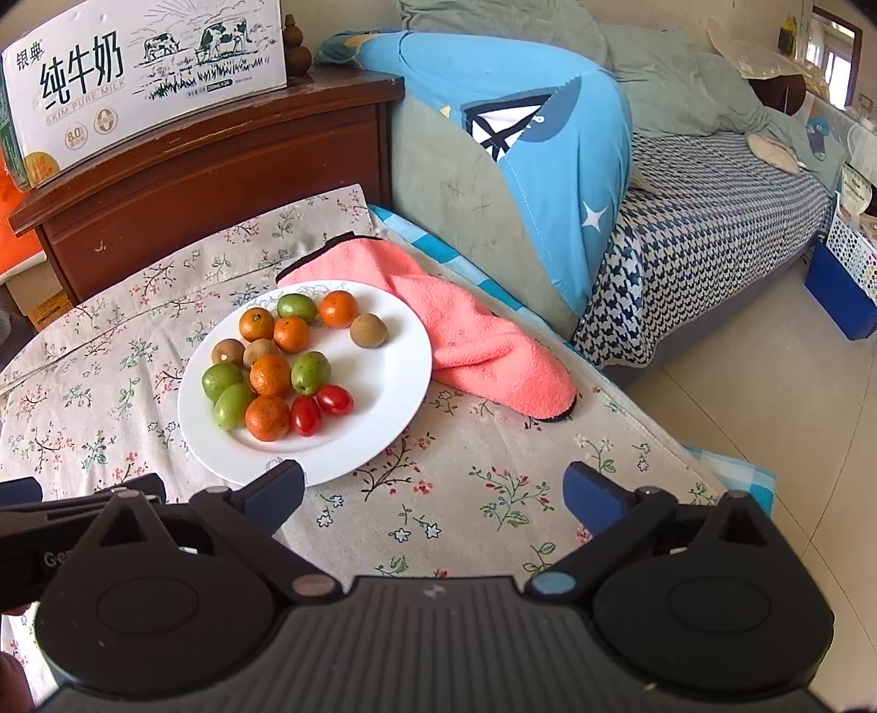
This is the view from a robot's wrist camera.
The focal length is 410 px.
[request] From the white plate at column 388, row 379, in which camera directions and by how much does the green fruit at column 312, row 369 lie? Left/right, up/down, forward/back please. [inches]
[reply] 2.0 inches left, 0.3 inches up, 0.7 inches back
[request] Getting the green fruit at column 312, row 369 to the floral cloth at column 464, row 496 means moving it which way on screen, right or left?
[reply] Right
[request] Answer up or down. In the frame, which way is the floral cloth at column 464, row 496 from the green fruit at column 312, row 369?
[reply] Down
